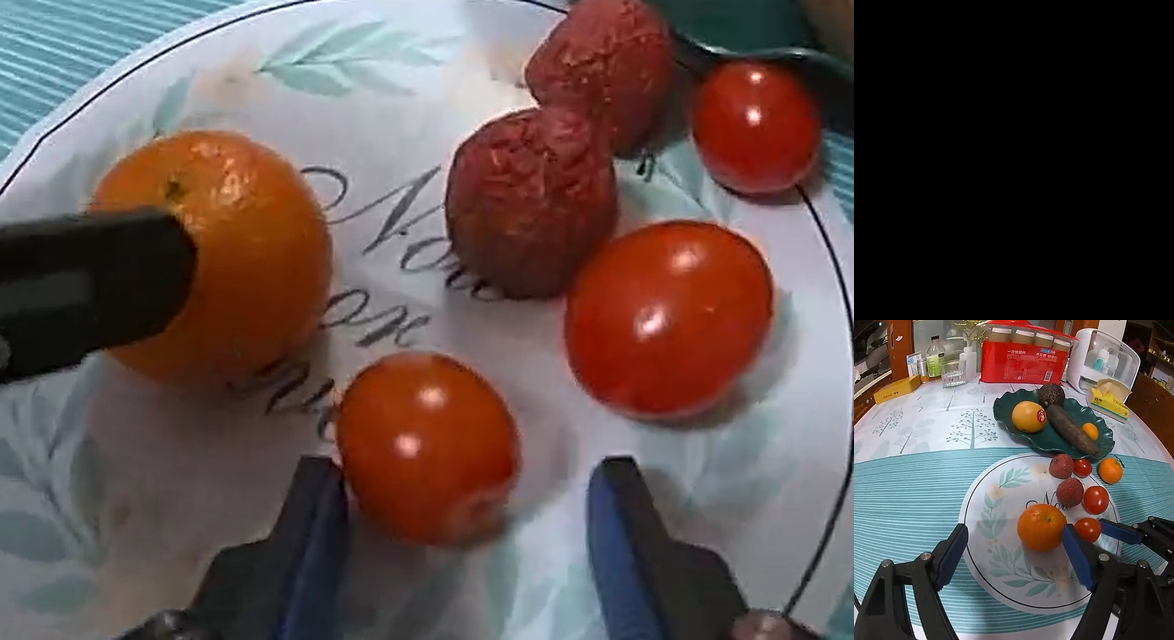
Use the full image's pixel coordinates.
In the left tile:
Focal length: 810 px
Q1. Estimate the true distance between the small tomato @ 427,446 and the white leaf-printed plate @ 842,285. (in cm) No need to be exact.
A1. Roughly 9cm

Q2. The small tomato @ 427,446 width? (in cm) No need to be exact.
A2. Roughly 3cm

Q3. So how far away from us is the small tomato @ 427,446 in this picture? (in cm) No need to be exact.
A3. Roughly 11cm

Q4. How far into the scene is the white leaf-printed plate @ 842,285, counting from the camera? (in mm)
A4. Roughly 151mm

